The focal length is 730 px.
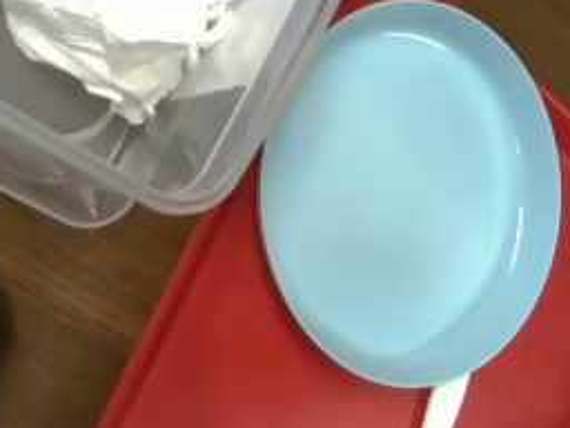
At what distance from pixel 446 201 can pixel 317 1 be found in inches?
7.27

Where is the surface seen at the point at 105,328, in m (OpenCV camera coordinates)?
(-0.075, 0.048, 0.294)

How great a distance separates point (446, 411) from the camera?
14.83 inches

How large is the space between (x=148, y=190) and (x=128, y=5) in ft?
0.274

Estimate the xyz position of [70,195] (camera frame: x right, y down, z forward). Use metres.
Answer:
(-0.086, -0.007, 0.284)

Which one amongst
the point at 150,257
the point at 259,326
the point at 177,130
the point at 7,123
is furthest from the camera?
the point at 259,326

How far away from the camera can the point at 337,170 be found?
34.9cm

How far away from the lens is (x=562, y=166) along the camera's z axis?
17.02 inches

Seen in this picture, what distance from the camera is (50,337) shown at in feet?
0.924

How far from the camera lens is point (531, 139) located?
398 mm

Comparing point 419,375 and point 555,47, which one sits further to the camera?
point 555,47

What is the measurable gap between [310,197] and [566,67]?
0.641ft

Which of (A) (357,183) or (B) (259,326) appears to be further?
(A) (357,183)

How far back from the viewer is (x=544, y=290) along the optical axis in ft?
1.391

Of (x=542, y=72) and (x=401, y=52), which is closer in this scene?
(x=401, y=52)

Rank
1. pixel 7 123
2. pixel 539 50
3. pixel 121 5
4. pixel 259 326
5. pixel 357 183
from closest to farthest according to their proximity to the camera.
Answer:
1. pixel 7 123
2. pixel 121 5
3. pixel 259 326
4. pixel 357 183
5. pixel 539 50

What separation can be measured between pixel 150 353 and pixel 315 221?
0.099m

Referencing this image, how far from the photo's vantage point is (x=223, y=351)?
0.319m

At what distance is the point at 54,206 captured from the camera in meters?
0.281

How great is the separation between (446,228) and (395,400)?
0.304 feet

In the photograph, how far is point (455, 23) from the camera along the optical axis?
37.1cm

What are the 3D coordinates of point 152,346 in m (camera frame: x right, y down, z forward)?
(-0.057, 0.057, 0.302)

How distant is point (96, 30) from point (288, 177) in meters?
0.117
